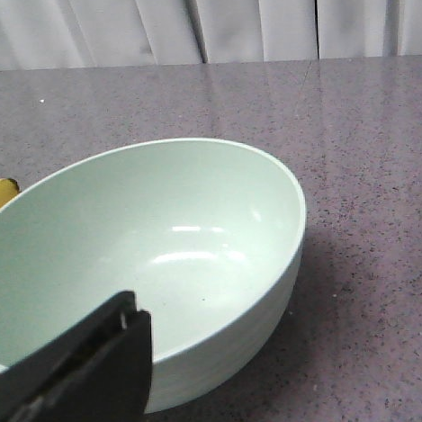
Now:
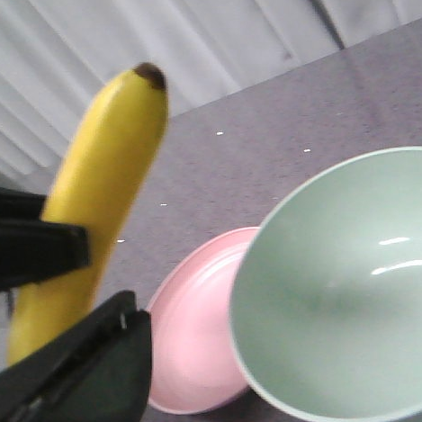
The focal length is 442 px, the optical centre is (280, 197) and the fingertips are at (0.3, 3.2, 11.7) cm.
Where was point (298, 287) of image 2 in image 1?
[63, 255]
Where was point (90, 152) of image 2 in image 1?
out of view
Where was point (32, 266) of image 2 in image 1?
out of view
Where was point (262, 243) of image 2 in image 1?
[34, 199]
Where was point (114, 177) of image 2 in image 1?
out of view
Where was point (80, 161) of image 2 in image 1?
out of view
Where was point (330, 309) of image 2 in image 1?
[93, 283]
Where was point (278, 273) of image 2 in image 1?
[43, 236]
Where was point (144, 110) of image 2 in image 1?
out of view
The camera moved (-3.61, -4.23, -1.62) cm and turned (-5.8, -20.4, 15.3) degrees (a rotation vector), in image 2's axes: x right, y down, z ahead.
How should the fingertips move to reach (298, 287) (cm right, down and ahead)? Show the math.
In image 1: (63, 255)
Lens distortion: small
With the camera's turn undone = (63, 255) rotated by (5.8, 20.4, -15.3) degrees = (250, 236)
Shift in y = 236 − 287 = -51 px
Pixels from centre = 236 − 197 = 39 px
Depth = (focal length × move down − pixels from centre × move ahead) ÷ shift = (442 × (-4.23) − 39 × (-1.62)) ÷ (-51) = (-1869.66 − (-63.18)) ÷ (-51) = -1806.48 ÷ (-51) = 35.4 cm
Right of the camera = (x − centre x) × depth ÷ focal length = (298 − 280) × 35.4 ÷ 442 = 1.4 cm
Down from the camera = (y − centre y) × depth ÷ focal length = (287 − 197) × 35.4 ÷ 442 = 7.2 cm
From the fingertips = (right, down, depth) − fingertips = (1.4, 7.2, 35.4) − (0.3, 3.2, 11.7) = (1.1, 4.0, 23.7) cm
Between the fingers? no
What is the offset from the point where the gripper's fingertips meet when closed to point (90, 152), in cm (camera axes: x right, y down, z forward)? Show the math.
In image 1: out of view, so can't triangulate
Depth ≈ 17.0 cm
Right of the camera = (x − centre x) × depth ÷ focal length = (90 − 280) × 17.0 ÷ 442 = -7.3 cm
Down from the camera = (y − centre y) × depth ÷ focal length = (152 − 197) × 17.0 ÷ 442 = -1.7 cm
From the fingertips = (right, down, depth) − fingertips = (-7.3, -1.7, 17.0) − (0.3, 3.2, 11.7) = (-7.6, -4.9, 5.3) cm
Between the fingers? no
